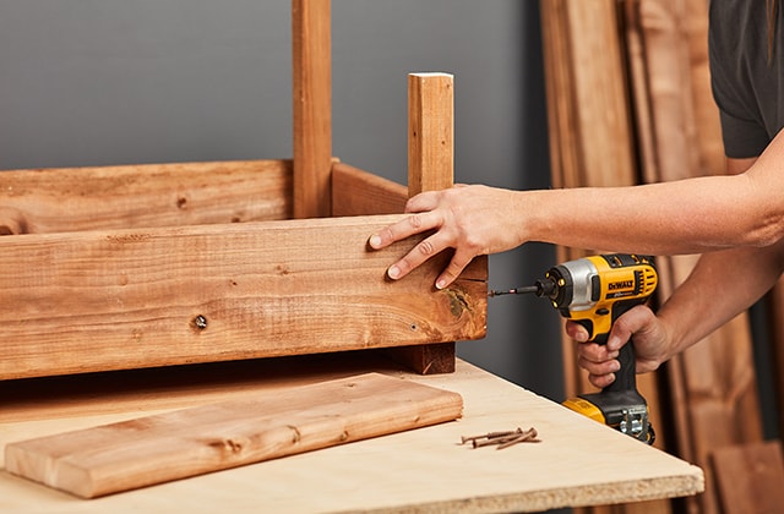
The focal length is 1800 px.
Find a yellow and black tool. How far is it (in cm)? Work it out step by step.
Location: (597, 315)
Endpoints: (589, 258), (629, 435)
Apparent size = sqrt((629 - 589)^2 + (435 - 258)^2) = 181 px
True size: about 21.5 cm
Depth = focal length * true size / apparent size = 1800 * 21.5 / 181 = 213.8 cm
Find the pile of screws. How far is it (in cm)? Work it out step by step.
Location: (502, 438)
Endpoints: (461, 442), (537, 435)
Apparent size = sqrt((537 - 461)^2 + (442 - 435)^2) = 76 px
True size: about 7.7 cm
Depth = focal length * true size / apparent size = 1800 * 7.7 / 76 = 182.4 cm
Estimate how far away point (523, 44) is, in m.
2.867
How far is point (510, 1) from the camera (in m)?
2.845
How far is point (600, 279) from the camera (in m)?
2.104
